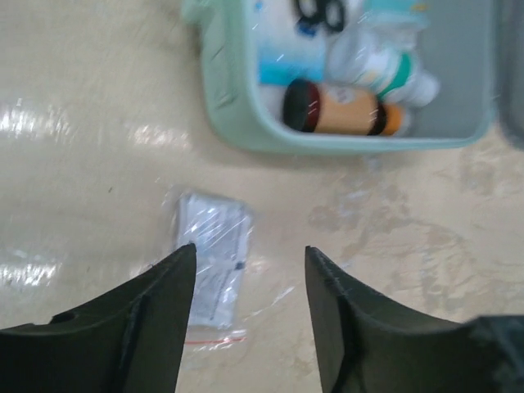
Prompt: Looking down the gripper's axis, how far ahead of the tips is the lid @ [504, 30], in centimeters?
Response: 18.4 centimeters.

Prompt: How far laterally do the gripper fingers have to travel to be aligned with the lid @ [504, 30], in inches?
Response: 7.8 inches right.

